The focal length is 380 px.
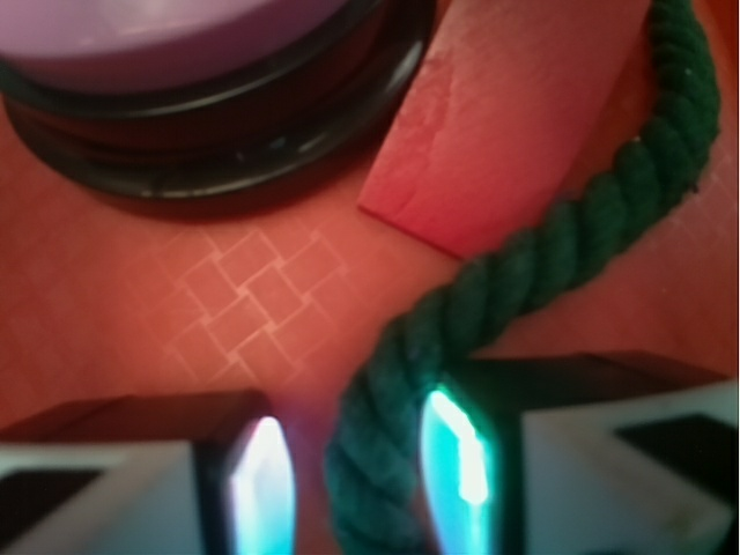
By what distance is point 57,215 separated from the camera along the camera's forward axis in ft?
0.316

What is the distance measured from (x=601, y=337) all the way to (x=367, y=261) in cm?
6.2

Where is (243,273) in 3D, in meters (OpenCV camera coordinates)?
(-0.027, -0.002, 0.095)

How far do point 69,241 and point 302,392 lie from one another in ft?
0.238

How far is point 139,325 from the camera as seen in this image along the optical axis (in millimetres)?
94

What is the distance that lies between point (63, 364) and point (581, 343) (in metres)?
0.131

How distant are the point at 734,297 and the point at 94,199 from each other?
176 millimetres

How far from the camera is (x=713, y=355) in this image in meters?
0.092

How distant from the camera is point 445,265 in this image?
0.314 feet

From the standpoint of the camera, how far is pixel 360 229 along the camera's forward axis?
0.096 meters

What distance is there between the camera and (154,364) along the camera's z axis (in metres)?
0.092

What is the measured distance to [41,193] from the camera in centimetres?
9.7

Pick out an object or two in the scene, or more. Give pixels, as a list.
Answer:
- dark green rope (544, 260)

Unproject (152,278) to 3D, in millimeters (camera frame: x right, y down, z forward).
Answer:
(-50, -1, 95)

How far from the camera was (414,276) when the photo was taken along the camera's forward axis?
9.5 cm
